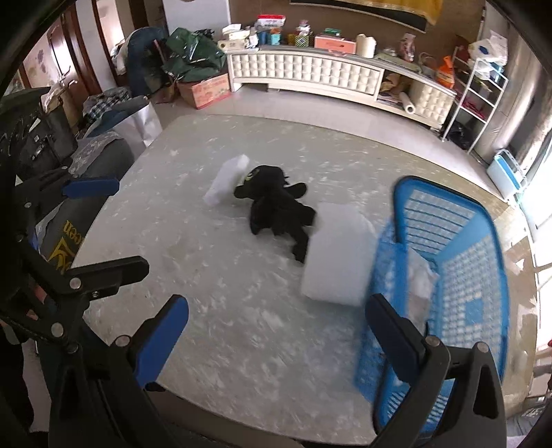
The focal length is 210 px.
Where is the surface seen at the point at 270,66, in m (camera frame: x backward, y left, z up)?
(-1.113, 0.047, 1.159)

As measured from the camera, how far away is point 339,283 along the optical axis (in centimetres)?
22.6

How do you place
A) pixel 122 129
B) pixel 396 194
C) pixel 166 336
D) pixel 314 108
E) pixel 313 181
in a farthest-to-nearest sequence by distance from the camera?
pixel 314 108 > pixel 122 129 > pixel 313 181 > pixel 396 194 > pixel 166 336

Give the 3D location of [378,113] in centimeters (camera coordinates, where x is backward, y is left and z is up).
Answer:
(-120.2, -72.2, 86.6)

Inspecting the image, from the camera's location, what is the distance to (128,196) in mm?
352

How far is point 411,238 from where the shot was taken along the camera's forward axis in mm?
258

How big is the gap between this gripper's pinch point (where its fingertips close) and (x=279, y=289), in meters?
0.134

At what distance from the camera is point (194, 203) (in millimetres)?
335

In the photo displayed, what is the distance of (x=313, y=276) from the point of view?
0.242m

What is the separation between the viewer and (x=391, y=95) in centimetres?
116.4

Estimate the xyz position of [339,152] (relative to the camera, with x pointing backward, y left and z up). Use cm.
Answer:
(-39.0, -12.5, 16.7)

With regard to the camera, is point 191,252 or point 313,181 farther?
point 313,181

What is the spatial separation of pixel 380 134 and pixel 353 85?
1.366 feet

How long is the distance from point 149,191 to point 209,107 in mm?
1226

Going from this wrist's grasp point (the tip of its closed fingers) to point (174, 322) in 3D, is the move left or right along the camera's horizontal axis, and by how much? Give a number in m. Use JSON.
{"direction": "left", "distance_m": 0.050}

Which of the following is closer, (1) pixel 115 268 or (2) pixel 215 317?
(1) pixel 115 268

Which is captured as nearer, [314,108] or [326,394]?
[326,394]

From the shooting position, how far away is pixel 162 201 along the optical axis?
0.341 metres

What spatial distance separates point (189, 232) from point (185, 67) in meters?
1.477

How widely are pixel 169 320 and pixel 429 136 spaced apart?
173.0cm

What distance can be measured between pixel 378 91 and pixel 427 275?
142.4cm

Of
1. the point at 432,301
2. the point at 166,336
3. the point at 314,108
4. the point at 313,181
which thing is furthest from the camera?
the point at 314,108

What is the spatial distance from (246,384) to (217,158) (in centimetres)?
38.8

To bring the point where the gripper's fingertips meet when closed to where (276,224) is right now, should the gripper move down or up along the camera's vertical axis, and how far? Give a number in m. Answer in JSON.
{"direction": "up", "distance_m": 0.051}

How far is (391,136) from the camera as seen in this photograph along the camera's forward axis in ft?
3.535

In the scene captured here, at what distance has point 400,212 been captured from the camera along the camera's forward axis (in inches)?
6.37

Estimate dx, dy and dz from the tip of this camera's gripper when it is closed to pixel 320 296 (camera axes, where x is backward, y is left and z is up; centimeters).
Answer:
(-10.3, -4.8, -3.4)
